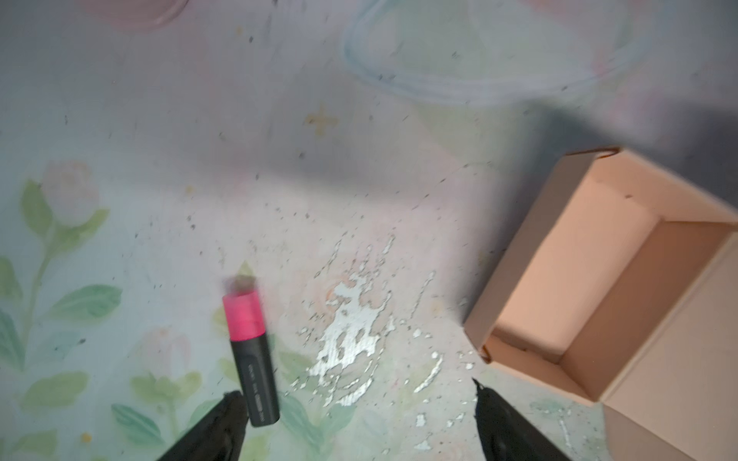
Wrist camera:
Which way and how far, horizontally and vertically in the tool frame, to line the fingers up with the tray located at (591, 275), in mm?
right by 201 mm; down by 34 mm
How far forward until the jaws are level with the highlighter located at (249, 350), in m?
around 0.083 m
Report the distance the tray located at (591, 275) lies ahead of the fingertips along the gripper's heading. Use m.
around 0.128 m
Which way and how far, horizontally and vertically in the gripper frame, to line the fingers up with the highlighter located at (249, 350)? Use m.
left by 0.086 m; down by 0.070 m
